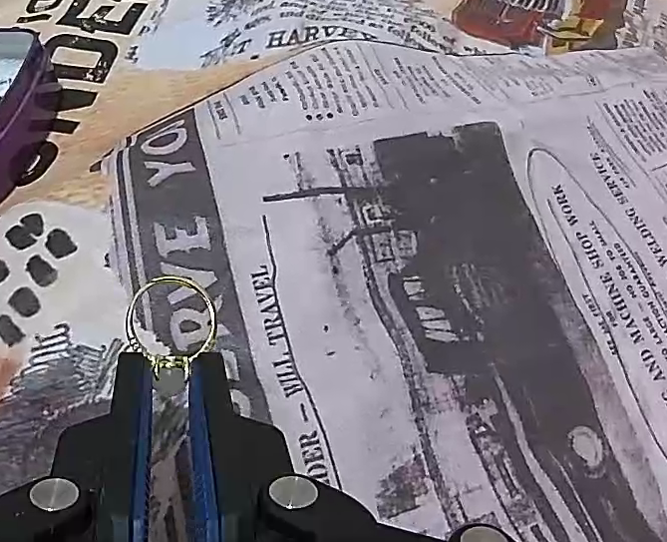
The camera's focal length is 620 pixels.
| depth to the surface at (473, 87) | 24 centimetres |
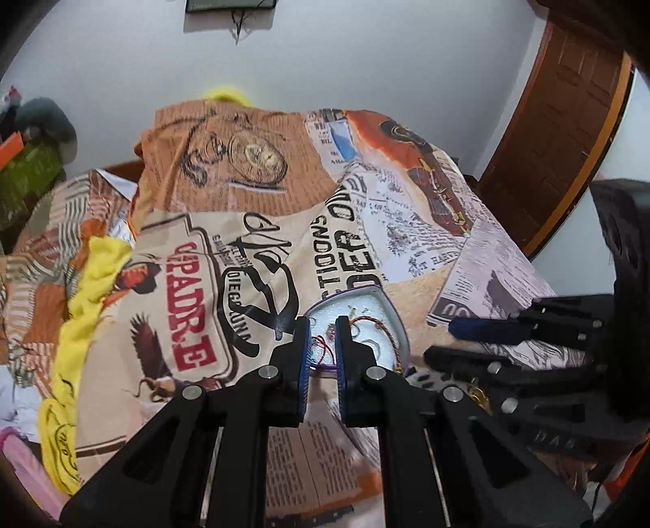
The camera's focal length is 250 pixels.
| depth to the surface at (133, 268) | 21 centimetres |
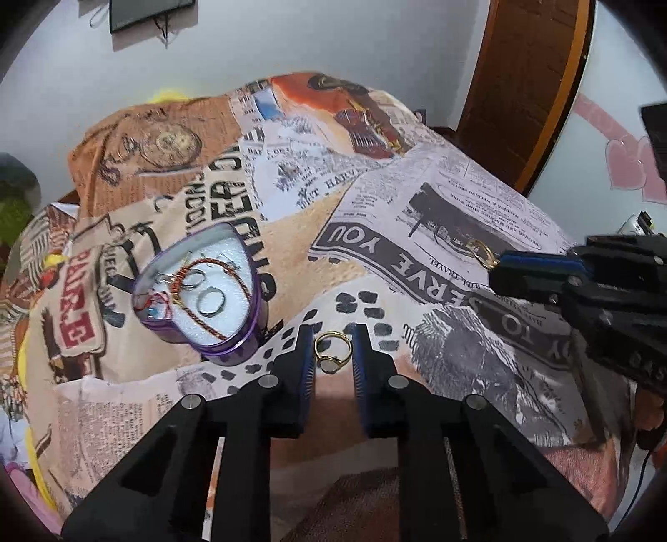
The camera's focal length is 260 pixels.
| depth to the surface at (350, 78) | 118 centimetres |
